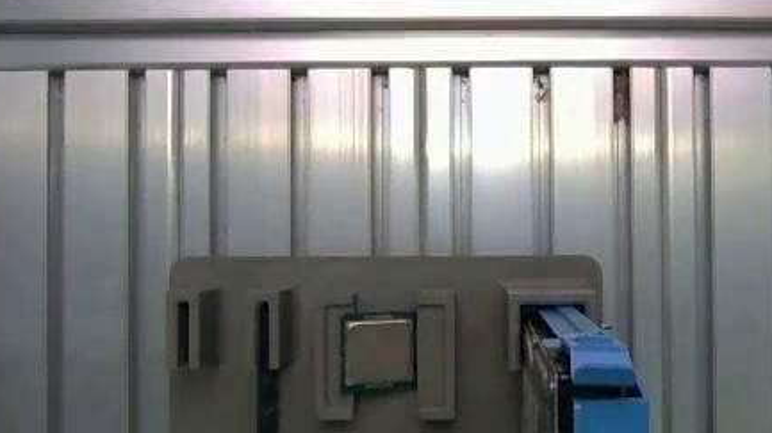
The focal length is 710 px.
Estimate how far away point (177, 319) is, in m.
0.315
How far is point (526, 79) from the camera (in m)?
0.352
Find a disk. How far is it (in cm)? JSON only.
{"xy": [592, 392], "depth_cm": 19.2}
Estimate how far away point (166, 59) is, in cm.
34.7
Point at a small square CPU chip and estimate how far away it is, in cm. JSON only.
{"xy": [378, 351], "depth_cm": 32.9}
